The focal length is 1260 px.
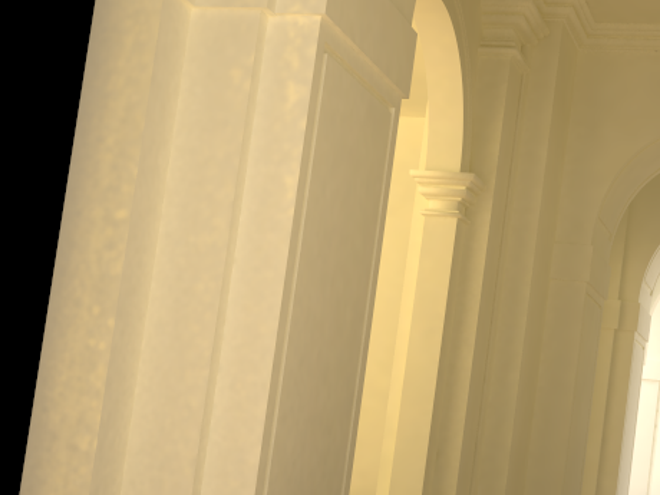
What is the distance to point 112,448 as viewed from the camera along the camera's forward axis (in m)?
6.35

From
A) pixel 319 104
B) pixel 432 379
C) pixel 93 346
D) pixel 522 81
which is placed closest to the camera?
pixel 93 346

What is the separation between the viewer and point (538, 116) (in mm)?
13994

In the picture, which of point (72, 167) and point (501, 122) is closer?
point (72, 167)

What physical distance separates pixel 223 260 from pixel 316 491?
151 centimetres

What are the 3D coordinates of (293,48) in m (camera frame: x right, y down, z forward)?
(-0.19, -1.04, 6.68)

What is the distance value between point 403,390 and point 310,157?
6.43m

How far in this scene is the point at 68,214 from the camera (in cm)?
651

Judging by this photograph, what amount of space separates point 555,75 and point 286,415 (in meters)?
8.38

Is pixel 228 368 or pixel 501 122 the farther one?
pixel 501 122

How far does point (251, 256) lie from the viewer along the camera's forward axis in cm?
655

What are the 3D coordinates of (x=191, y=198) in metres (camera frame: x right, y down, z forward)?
(-0.72, -0.25, 6.62)

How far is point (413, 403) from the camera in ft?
41.7

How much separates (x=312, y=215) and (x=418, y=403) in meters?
6.29

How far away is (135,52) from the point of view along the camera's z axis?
6545 mm

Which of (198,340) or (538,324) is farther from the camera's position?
(538,324)

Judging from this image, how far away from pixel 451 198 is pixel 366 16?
234 inches

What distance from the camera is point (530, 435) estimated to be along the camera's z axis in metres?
14.3

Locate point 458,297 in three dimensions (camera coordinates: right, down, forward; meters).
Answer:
(1.35, 0.53, 13.12)

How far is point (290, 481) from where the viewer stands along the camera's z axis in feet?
22.0

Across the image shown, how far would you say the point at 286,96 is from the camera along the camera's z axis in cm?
665

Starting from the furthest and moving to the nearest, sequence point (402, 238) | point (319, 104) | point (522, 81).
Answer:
point (402, 238)
point (522, 81)
point (319, 104)

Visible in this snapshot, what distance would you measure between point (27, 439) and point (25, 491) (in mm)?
258
